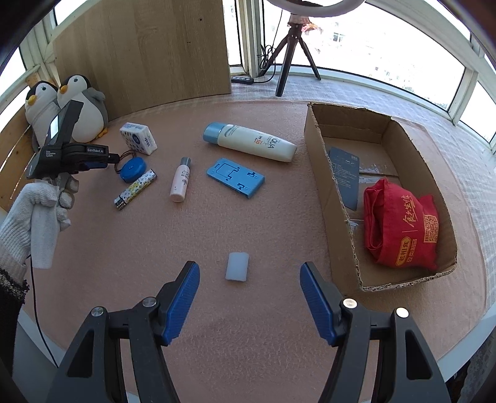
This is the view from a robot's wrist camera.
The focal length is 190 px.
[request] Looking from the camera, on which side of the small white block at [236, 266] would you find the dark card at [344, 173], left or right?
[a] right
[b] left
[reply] [a]
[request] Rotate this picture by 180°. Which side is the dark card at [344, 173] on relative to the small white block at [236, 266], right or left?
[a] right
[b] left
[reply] [b]
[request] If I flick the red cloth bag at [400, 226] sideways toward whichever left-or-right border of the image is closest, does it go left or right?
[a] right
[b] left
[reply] [a]
